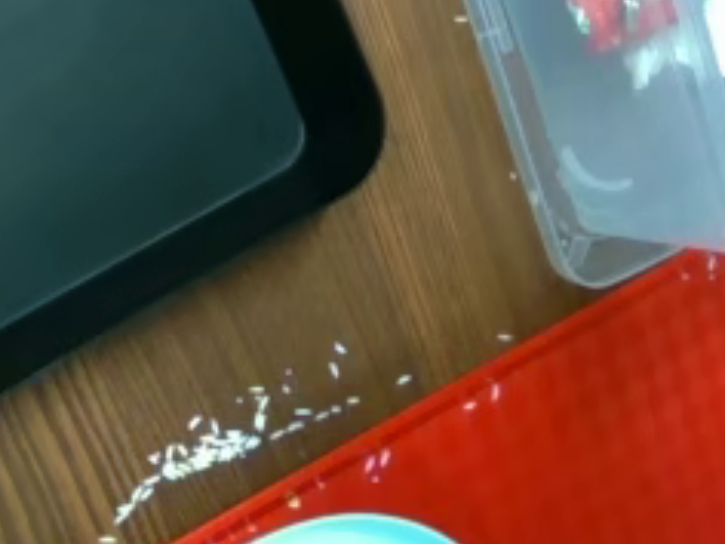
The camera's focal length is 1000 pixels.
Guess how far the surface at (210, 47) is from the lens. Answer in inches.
About 13.8 in
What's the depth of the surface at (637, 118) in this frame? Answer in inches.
About 15.0 in
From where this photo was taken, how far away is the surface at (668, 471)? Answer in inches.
About 18.7 in
